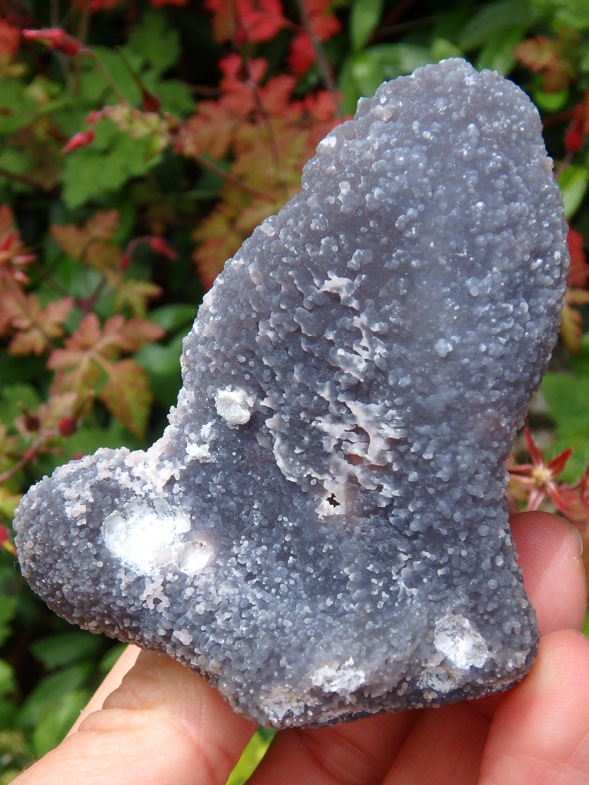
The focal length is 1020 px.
What distance separates the green leaf @ [104, 165] from the small white druzy spot @ [155, 538]? Answer: 0.112 meters.
The grape agate specimen: how long? Answer: 0.116 meters.
What is the real-world size of the small white druzy spot @ [155, 538] at its longest? Answer: 0.021 meters.
Compute the depth of the grape agate specimen in camera coordinates. Answer: 0.179 meters.
